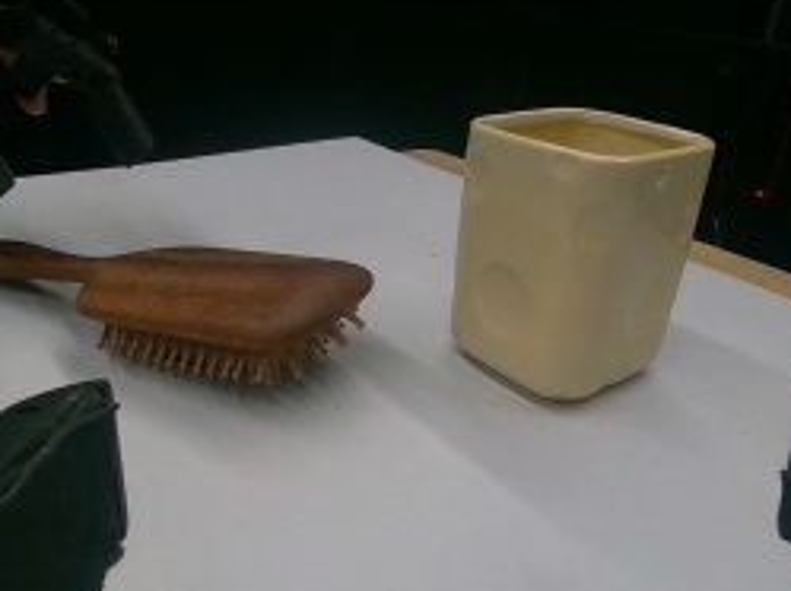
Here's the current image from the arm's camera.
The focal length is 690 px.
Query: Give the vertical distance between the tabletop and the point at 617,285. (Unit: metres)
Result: Its height is 0.059 m.
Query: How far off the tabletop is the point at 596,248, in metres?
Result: It's 0.076 m up.
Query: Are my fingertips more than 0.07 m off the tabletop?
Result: yes
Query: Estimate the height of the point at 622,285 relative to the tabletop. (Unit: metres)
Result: It's 0.059 m up.
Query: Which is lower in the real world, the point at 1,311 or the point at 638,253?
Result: It's the point at 1,311.
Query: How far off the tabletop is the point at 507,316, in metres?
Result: It's 0.036 m up.
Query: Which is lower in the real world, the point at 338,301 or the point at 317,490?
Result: The point at 317,490 is lower.
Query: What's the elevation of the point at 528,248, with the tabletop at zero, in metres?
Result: Its height is 0.069 m.
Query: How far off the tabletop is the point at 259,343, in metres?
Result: Its height is 0.036 m.
